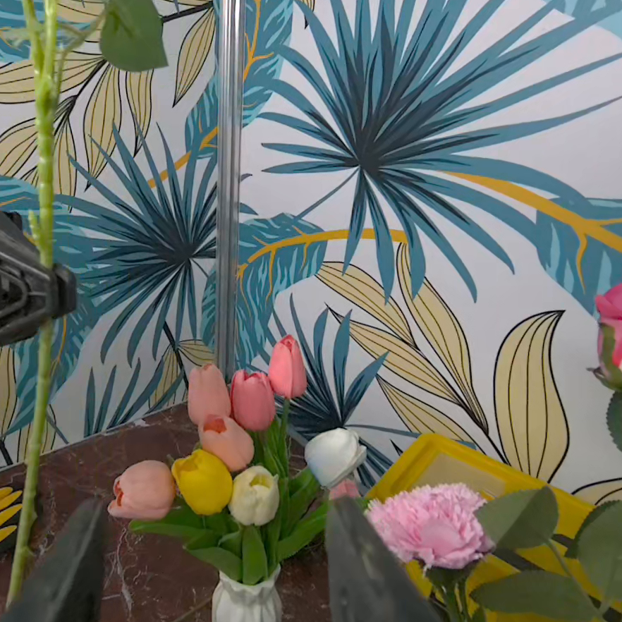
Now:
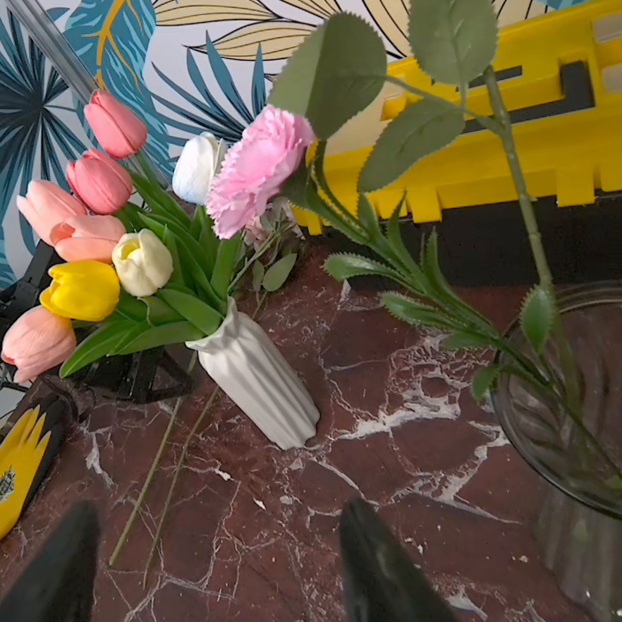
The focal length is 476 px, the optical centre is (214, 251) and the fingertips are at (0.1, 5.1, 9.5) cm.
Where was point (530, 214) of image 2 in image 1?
out of view
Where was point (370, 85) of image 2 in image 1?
[535, 542]
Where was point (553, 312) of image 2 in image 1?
out of view
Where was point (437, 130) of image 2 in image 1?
[561, 604]
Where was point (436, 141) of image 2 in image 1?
[555, 611]
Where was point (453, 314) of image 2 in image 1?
out of view
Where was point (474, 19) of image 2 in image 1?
out of view
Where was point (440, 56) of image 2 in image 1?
[599, 563]
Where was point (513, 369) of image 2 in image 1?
out of view
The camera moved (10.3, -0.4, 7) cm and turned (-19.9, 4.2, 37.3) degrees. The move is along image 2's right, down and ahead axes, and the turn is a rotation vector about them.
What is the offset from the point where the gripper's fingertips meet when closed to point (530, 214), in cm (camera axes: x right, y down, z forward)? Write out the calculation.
Match in image 1: out of view, so can't triangulate
Estimated depth ≈ 21.2 cm
Right of the camera ≈ 14.1 cm
Down from the camera ≈ -1.5 cm
Offset = (right, down, depth) − fingertips = (14.1, -1.5, 21.2) − (0.1, 5.1, 9.5) = (14.0, -6.6, 11.7) cm
Between the fingers? no
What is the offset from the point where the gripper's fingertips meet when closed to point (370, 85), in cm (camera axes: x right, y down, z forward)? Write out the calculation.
Match in image 1: (535, 542)
Lens distortion: small
Without the rotation = (535, 542) rotated by (19.9, -4.2, -37.3) degrees = (519, 145)
Shift in x = 519 − 370 = 149 px
Pixels from centre = 519 − 214 = 305 px
Depth = (focal length × move right − pixels from centre × move ahead) ÷ shift = (476 × 10.3 − 305 × 7) ÷ 149 = (4902.8 − 2135) ÷ 149 = 2767.8 ÷ 149 = 18.6 cm
Right of the camera ≈ 6.1 cm
Down from the camera ≈ -6.0 cm
Offset = (right, down, depth) − fingertips = (6.1, -6.0, 18.6) − (0.1, 5.1, 9.5) = (6.0, -11.1, 9.1) cm
Between the fingers? no
